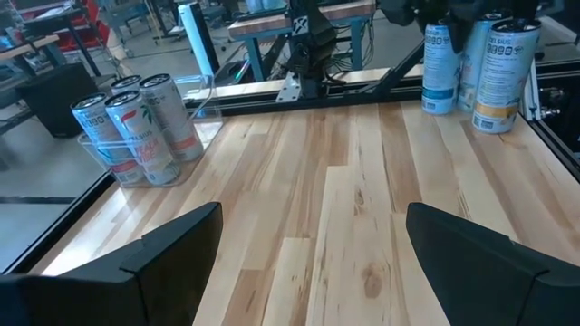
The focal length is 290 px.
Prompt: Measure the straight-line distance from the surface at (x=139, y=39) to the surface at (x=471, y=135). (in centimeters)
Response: 522.2

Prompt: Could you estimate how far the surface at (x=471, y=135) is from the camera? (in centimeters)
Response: 47.4

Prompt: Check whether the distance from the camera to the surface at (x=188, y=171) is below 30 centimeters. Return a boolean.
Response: false

